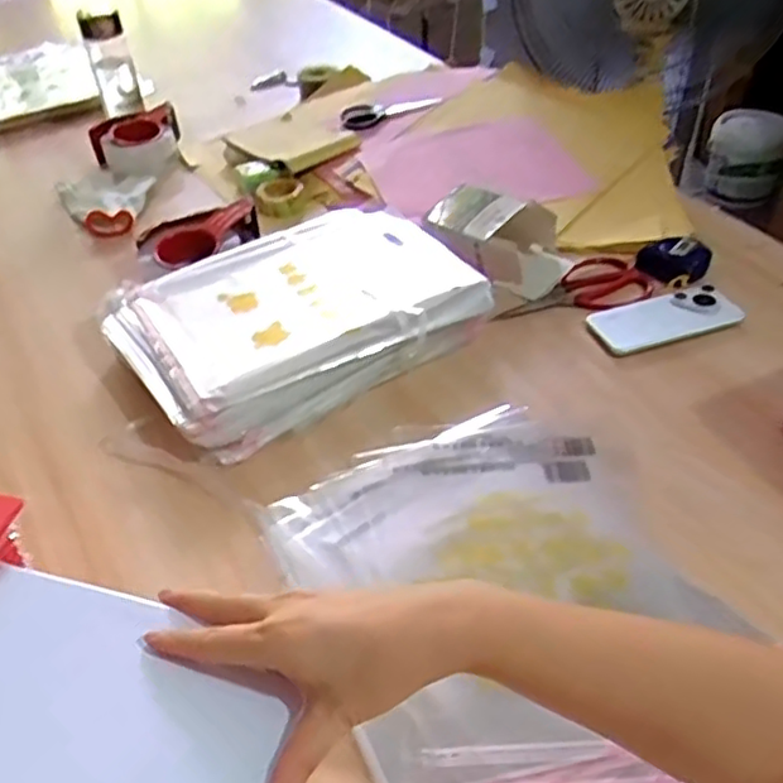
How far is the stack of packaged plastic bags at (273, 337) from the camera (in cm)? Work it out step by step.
Edge pixels: (149, 394), (439, 240)
Real span ≈ 36.5 cm
Apparent span = √((439 − 149)² + (394 − 240)²) = 328 px
Focal length ≈ 760 px
Depth = focal length × real span / apparent span = 760 × 36.5 / 328 = 84.6 cm
